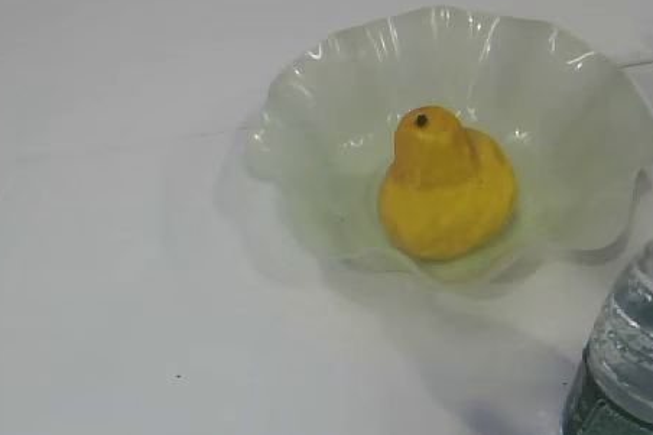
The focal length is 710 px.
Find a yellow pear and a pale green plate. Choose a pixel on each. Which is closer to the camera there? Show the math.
Yellow pear: pixel (447, 188), depth ≈ 35.7 cm
Pale green plate: pixel (315, 94), depth ≈ 43.6 cm
Comparison: 35.7 < 43.6
Answer: yellow pear
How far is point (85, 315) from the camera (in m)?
0.40
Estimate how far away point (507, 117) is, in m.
0.45
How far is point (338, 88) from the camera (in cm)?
44.2
